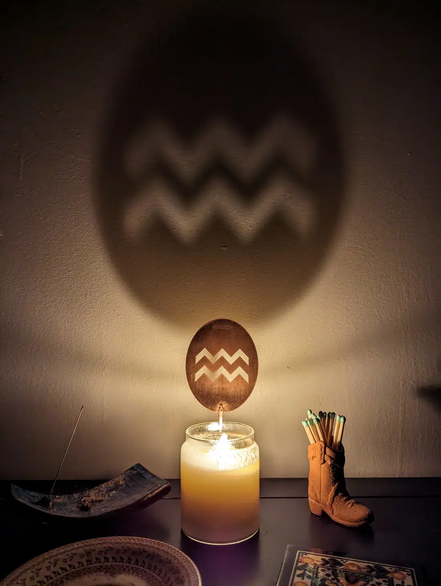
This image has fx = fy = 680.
As the crow flies, the bundle of matches @ 325,428 to the matchstick @ 340,432 is 0.017 metres.
By my estimate, the dark curved incense holder @ 100,496 is 0.716 metres from the camera.
Of the terracotta cowboy boot @ 332,487 and point 326,300, the one nearer the lens is the terracotta cowboy boot @ 332,487.
